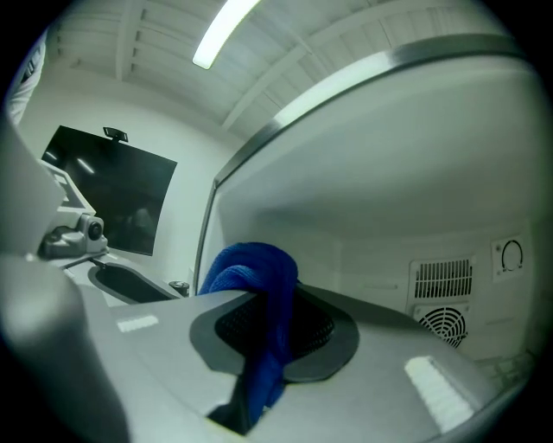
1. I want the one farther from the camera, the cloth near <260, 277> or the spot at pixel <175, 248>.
The spot at pixel <175, 248>.
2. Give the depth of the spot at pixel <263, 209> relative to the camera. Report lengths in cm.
About 9.6 cm.
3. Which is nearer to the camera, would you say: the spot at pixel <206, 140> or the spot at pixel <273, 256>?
The spot at pixel <273, 256>.
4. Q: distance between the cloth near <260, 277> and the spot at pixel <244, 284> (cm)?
About 1.1 cm.
